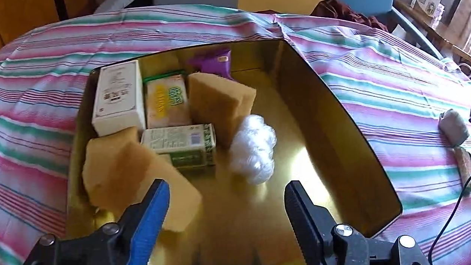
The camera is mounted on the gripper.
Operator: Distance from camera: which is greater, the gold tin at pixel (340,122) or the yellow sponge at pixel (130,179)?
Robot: gold tin
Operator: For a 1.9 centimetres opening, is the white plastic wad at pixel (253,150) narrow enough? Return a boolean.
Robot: false
